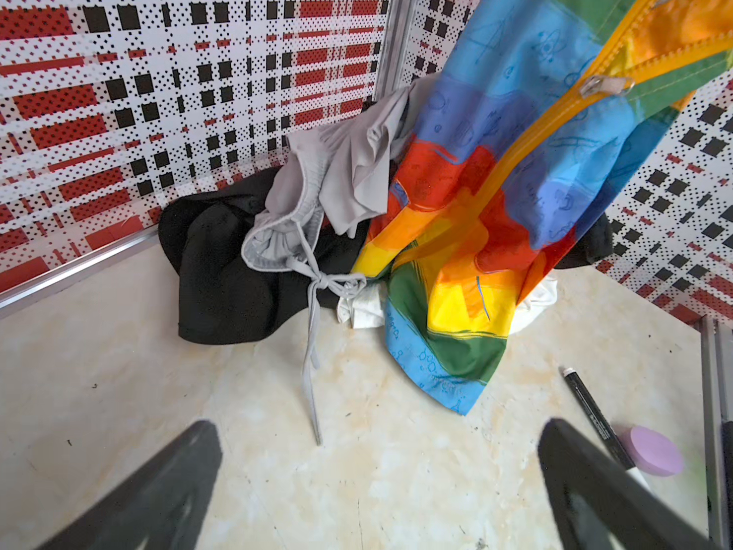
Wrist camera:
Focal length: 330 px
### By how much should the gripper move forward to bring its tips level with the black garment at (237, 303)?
Approximately 9.7 inches.

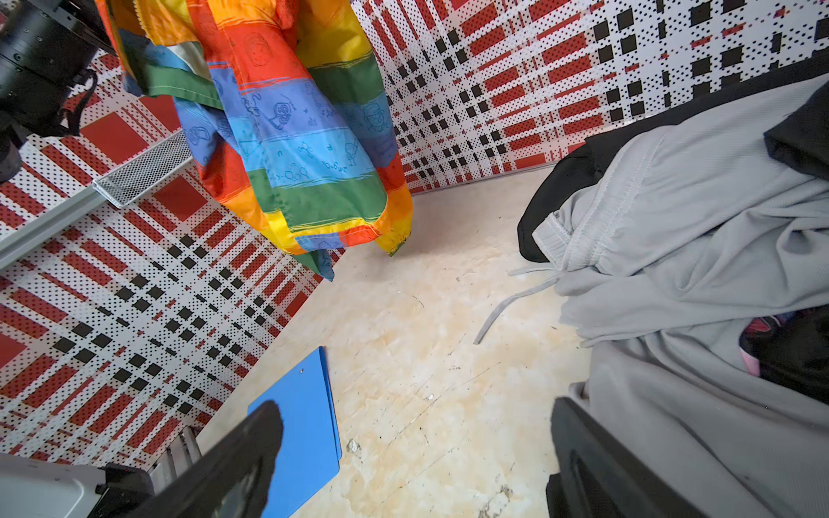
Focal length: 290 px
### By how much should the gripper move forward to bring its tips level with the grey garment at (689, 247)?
Approximately 5.4 inches.

